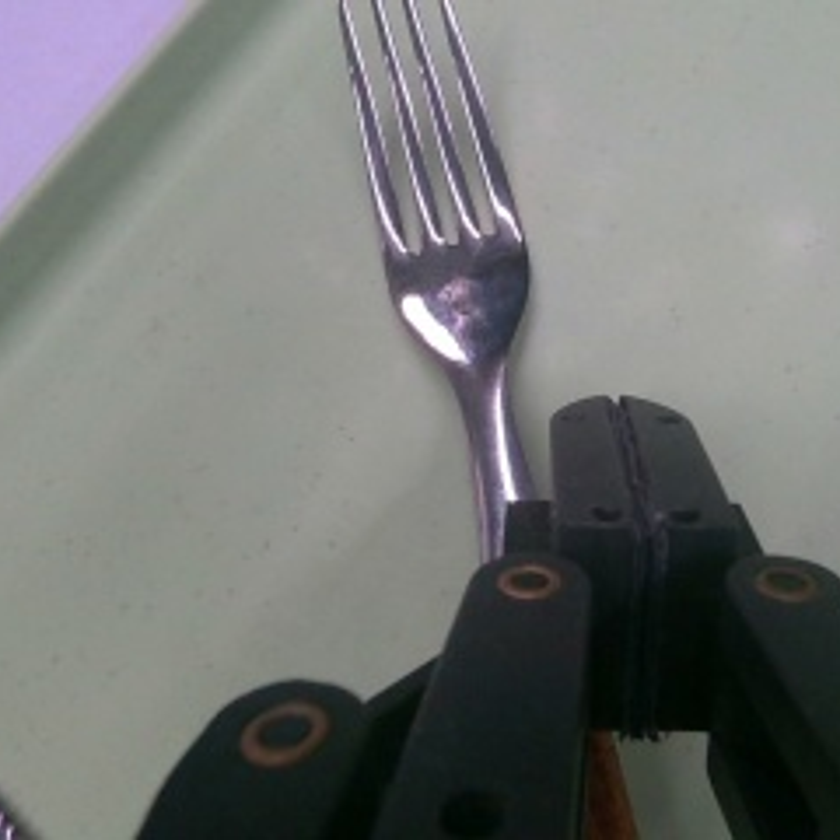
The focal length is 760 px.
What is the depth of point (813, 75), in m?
0.138
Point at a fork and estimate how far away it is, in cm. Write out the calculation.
Location: (456, 257)
Opposite edges: (388, 287), (525, 259)
Apparent span = √((525 − 388)² + (287 − 259)²) = 140 px
True span ≈ 2.4 cm
Distance from the camera = focal length × true span / apparent span = 760 × 2.4 / 140 = 13.0 cm
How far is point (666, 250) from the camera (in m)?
0.131
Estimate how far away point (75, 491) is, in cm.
12.6
